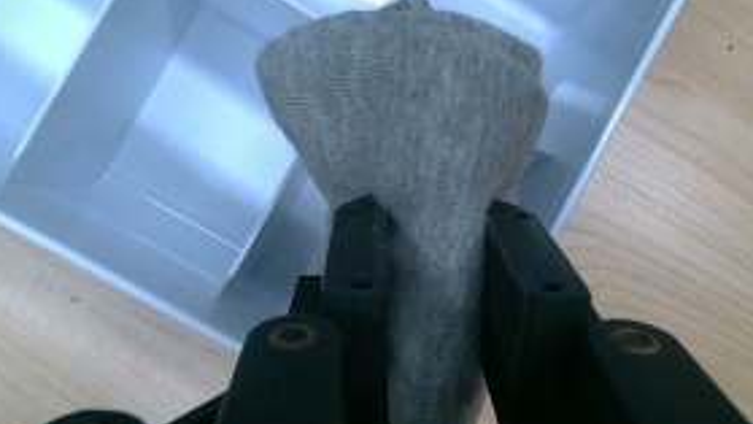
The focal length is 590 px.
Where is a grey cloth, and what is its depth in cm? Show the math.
Location: (406, 95)
Edges: (387, 8), (474, 418)
Size in the image = √((474 − 387)² + (418 − 8)²) = 419 px
Actual size ≈ 6.5 cm
Depth = focal length × actual size / size in the image = 590 × 6.5 / 419 = 9.2 cm
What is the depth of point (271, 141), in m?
0.207
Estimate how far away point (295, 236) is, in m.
0.202
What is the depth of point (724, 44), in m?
0.224
